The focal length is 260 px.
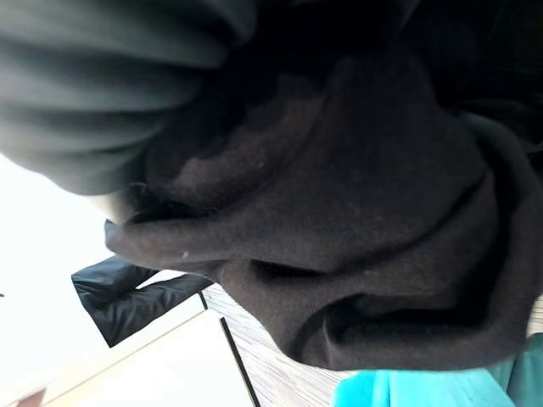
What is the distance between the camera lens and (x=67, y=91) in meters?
0.047

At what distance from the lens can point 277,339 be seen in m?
0.074

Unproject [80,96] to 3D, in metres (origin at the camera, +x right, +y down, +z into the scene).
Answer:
(-0.035, -0.022, 0.049)

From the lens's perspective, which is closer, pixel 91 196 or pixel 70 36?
pixel 70 36

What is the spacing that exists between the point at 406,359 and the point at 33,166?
103 mm

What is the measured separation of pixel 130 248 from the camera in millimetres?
72

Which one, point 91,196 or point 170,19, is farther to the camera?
point 91,196

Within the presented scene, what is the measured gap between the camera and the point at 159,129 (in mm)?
63

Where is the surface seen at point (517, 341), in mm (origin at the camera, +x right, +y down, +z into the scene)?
(57, 29, 56)

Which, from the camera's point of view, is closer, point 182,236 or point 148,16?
point 148,16

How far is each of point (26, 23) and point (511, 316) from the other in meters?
0.107

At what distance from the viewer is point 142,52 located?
0.153 feet

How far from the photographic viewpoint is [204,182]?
0.209ft

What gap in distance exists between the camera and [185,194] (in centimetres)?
6.7

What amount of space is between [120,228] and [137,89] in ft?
0.132

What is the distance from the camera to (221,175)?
63 millimetres

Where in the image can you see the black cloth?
(339,213)
